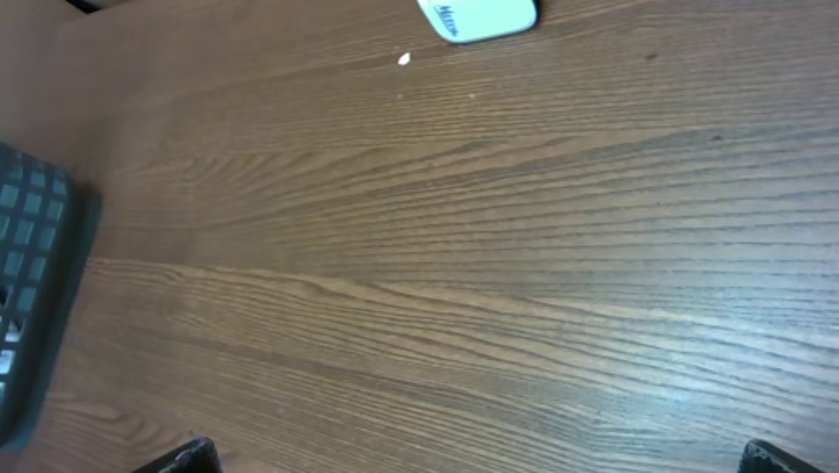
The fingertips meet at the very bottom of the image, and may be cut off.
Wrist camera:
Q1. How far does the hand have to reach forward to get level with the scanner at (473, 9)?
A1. Projected onto the approach axis, the distance from the fingertips to the scanner at (473, 9) comes to 0.388 meters.

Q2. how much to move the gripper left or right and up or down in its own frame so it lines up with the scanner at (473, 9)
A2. To center the scanner at (473, 9) on the tool axis, the gripper moves 0.005 meters left and 0.088 meters up.

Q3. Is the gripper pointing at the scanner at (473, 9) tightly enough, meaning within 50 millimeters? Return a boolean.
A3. false

